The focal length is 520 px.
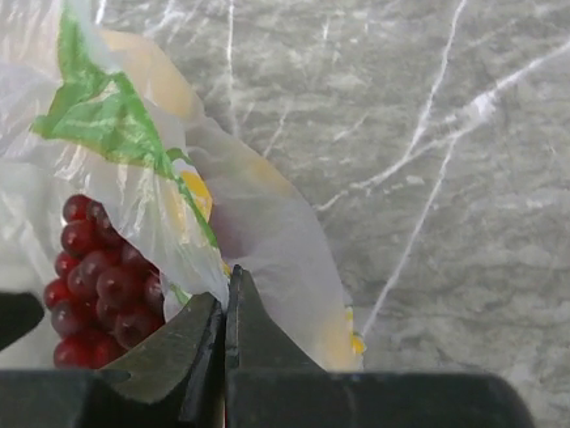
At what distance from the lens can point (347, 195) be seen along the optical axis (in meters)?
0.286

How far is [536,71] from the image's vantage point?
0.284m

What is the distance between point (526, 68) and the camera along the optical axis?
0.286 metres

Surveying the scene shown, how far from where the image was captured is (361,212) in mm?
281

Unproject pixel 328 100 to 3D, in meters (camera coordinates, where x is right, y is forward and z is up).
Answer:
(0.026, 0.309, 0.068)

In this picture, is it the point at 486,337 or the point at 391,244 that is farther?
the point at 391,244

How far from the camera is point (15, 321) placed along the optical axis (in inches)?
7.14

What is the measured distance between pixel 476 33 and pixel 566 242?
129 mm

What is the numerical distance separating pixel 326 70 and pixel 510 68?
0.335ft

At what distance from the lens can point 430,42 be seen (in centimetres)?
30.6

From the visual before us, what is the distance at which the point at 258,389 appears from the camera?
0.109 feet

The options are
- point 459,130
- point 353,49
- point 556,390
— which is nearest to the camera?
point 556,390

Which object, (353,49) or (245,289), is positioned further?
(353,49)

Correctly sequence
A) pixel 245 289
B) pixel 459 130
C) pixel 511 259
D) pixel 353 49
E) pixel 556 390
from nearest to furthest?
pixel 245 289
pixel 556 390
pixel 511 259
pixel 459 130
pixel 353 49

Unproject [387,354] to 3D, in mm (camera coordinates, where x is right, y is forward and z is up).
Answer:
(50, 254, -68)

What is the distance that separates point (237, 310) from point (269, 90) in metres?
0.234

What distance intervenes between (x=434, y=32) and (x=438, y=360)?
0.186 metres

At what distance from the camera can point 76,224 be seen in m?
0.249

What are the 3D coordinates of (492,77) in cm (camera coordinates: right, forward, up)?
(11.3, 28.9, 7.4)

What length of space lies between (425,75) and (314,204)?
0.322 ft

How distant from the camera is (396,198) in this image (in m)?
0.279

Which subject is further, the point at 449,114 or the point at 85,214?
the point at 449,114

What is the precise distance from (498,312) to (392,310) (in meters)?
0.049
